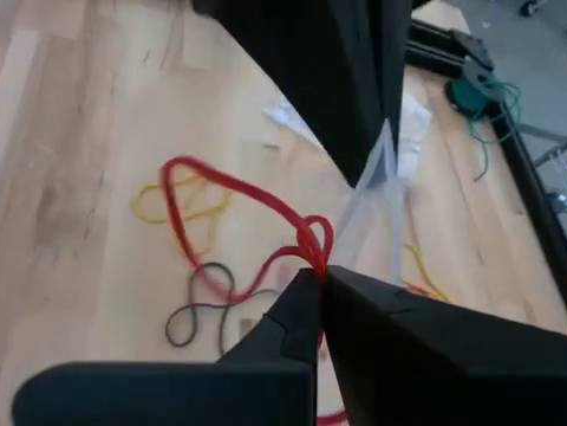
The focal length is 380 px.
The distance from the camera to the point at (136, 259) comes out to two hundred fifty-seven millimetres.
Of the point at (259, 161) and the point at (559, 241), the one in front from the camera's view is the point at (259, 161).
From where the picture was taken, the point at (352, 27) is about one hundred three millimetres away.
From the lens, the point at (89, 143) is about two hundred eighty-one millimetres away.
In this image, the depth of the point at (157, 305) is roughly two hundred forty-nine millimetres.
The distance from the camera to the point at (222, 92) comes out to three hundred fifty-six millimetres.
